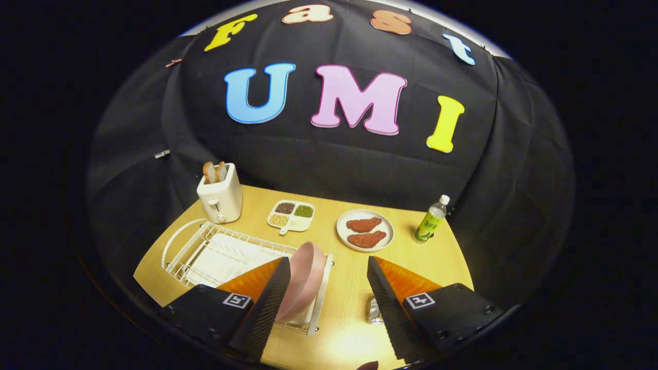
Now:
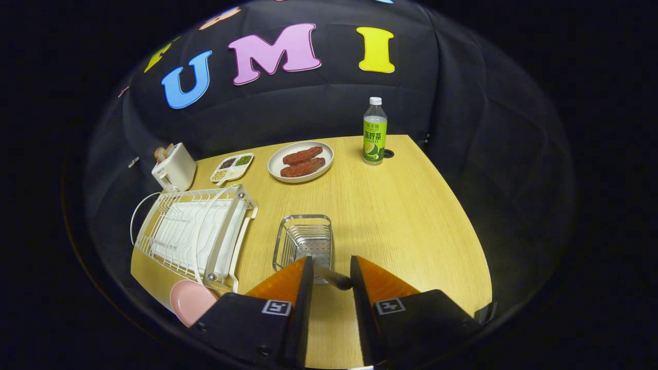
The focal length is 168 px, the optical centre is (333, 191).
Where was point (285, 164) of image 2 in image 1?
[350, 230]
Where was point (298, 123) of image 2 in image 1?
[357, 183]
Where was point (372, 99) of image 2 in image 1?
[443, 198]
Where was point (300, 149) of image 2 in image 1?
[363, 216]
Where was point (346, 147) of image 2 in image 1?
[399, 222]
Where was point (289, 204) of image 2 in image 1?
[358, 271]
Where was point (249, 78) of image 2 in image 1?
[328, 122]
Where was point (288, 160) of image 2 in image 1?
[352, 226]
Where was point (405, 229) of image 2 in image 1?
hidden
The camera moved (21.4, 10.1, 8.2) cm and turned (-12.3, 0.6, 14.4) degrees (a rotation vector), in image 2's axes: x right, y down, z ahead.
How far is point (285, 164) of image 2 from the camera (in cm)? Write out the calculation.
Match in image 1: (350, 230)
Lens distortion: too large to triangulate
Depth by eye: about 48.3 cm
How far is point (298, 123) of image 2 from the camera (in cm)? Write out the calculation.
Match in image 1: (357, 183)
Lens distortion: too large to triangulate
Depth by eye: about 64.3 cm
